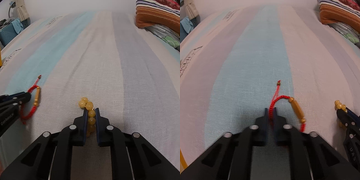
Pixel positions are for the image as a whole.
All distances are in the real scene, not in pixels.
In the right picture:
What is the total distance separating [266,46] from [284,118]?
176mm

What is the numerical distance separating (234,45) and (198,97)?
0.169 m

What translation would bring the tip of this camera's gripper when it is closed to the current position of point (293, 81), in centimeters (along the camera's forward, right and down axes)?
(1.1, 3.9, -5.0)

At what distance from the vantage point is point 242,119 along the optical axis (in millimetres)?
110

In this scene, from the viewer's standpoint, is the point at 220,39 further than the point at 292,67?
Yes

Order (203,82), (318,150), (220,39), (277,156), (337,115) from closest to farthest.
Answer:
(318,150) < (277,156) < (337,115) < (203,82) < (220,39)

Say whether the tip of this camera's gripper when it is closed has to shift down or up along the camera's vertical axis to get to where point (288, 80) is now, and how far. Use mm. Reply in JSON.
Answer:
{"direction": "up", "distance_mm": 53}

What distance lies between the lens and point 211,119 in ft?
0.355

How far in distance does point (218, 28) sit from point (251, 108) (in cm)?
52.0

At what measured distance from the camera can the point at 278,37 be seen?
0.224 m

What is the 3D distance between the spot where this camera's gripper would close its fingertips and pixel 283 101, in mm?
29

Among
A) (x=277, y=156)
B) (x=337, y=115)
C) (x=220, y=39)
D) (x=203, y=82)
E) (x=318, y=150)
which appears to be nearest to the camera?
(x=318, y=150)

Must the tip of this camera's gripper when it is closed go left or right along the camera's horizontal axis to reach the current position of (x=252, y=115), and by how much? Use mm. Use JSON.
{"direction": "left", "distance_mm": 24}

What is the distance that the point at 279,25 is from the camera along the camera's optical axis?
280mm

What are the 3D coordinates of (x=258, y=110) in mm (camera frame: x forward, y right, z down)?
(117, -16, 29)

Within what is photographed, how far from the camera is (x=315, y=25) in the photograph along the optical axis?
0.329 metres

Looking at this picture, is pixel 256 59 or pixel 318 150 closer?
pixel 318 150

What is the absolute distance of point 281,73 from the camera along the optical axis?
0.492ft

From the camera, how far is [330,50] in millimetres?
209

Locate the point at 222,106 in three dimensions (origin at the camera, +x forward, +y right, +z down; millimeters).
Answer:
(119, -76, 26)

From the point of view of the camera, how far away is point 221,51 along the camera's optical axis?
19.6cm

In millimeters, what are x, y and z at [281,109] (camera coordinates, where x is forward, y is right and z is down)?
(117, 16, 28)

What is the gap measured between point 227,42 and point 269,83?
0.214 m

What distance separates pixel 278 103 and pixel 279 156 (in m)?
0.077

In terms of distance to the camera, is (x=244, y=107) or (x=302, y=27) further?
(x=302, y=27)

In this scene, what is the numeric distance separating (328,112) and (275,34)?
0.850 ft

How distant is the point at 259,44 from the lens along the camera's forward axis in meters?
0.201
